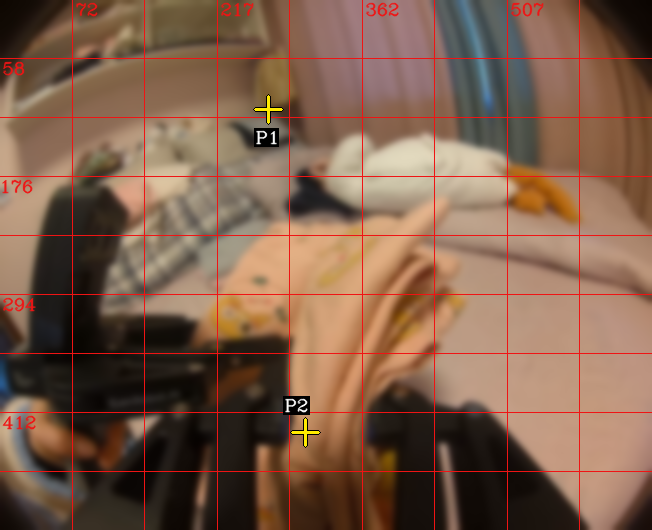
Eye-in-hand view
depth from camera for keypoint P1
That's 141.3 cm.
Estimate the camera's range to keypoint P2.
Approximately 6.9 cm.
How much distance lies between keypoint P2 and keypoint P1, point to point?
Straight line: 186.9 cm.
